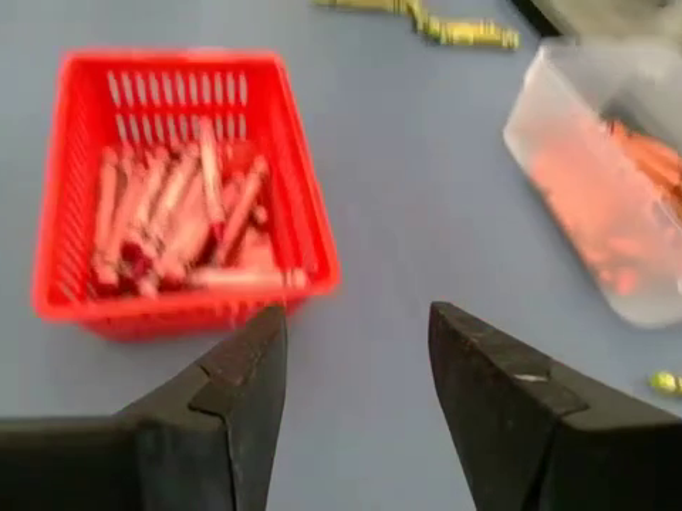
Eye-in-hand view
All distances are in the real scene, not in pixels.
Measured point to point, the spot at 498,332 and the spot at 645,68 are 36.2 cm apart.
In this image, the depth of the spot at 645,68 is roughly 35.1 cm.
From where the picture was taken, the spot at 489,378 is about 7.6 cm away.
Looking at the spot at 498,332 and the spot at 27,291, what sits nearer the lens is the spot at 498,332.
